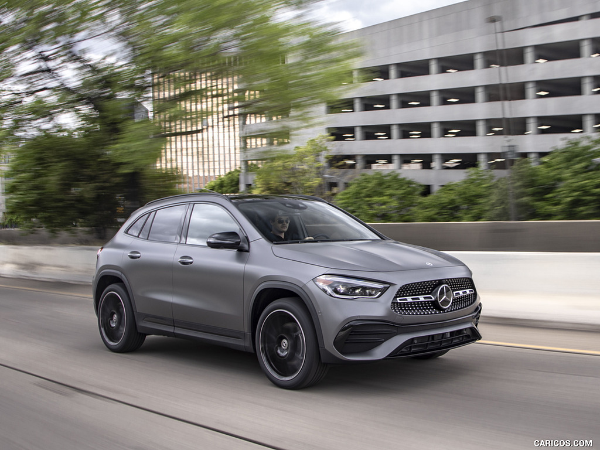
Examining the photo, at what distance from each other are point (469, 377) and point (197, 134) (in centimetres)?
1094

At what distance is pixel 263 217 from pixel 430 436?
105 inches

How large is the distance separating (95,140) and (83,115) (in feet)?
2.51

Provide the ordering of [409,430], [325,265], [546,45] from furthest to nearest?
[546,45]
[325,265]
[409,430]

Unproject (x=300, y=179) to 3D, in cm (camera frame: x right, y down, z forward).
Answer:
(2, -311, 4462)

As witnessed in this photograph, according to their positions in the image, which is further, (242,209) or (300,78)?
(300,78)

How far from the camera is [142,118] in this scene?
1478 centimetres

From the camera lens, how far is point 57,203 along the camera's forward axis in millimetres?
18469

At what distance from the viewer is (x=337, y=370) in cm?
602

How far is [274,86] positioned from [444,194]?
18934 mm

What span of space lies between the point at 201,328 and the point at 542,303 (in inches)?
192

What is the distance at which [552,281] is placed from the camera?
8.71 metres

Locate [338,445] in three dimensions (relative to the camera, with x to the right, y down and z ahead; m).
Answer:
(0.24, 1.39, 4.09)

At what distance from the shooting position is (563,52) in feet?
188

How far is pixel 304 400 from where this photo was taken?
5066mm

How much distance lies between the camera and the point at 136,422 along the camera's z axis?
470cm

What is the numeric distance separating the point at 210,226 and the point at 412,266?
2.14 meters

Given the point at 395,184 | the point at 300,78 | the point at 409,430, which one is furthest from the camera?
the point at 395,184

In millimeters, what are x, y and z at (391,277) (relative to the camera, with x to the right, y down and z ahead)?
(708, 405, 5027)

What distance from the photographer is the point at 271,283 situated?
17.7 ft

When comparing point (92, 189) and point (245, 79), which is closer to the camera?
point (245, 79)

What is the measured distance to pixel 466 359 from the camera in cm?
641

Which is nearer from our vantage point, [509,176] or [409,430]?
[409,430]
